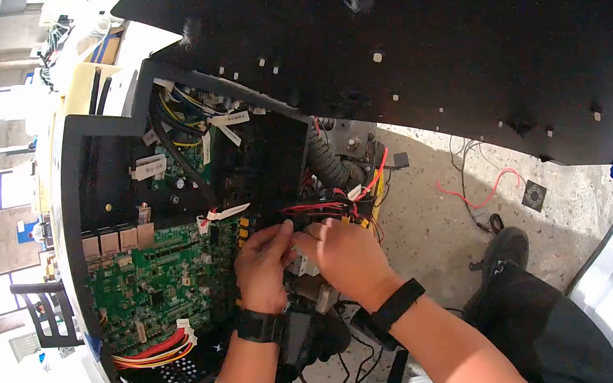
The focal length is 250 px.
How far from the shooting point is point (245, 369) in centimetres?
22.7

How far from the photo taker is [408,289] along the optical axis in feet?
0.76

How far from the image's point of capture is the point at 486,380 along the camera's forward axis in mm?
137

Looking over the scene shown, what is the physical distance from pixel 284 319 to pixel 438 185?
0.46 meters

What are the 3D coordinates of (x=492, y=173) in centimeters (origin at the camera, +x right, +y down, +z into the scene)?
(42.4, -5.7, 46.4)

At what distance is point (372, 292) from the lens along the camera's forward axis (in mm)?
256

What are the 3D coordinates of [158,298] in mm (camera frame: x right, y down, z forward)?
(-145, 100, 199)

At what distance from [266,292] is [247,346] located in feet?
0.22

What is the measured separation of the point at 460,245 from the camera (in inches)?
19.84

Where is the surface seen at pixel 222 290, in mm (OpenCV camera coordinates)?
(-122, 141, 330)

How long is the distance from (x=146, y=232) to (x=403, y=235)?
1.818 ft

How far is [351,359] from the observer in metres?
0.64

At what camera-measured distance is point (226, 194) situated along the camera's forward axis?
310 millimetres

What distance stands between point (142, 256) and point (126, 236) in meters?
0.04

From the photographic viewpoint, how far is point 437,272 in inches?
21.01

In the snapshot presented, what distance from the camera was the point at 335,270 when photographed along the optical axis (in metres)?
0.25
